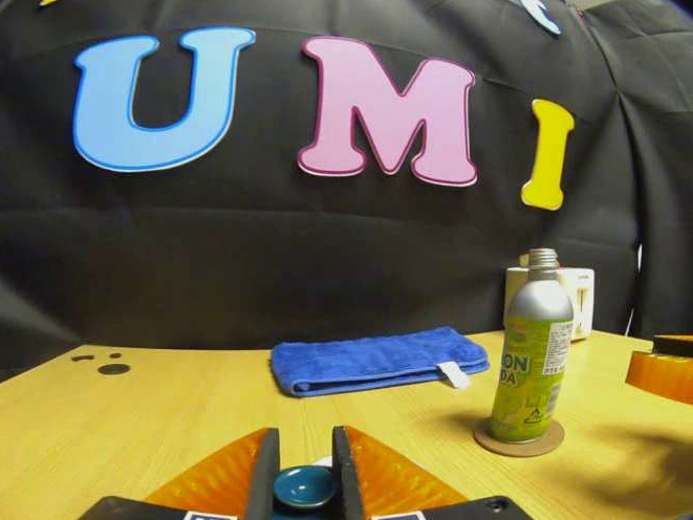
Could you check if the spot at pixel 145,411 is closer to the camera than 20 cm? Reply YES or NO. Answer: NO
Camera distance of the spot at pixel 197,213? Measure in centimetres. Just the number. Answer: 51.0
Does the spot at pixel 385,28 lie farther from the camera than the spot at pixel 232,44? Reply YES or NO. Answer: YES
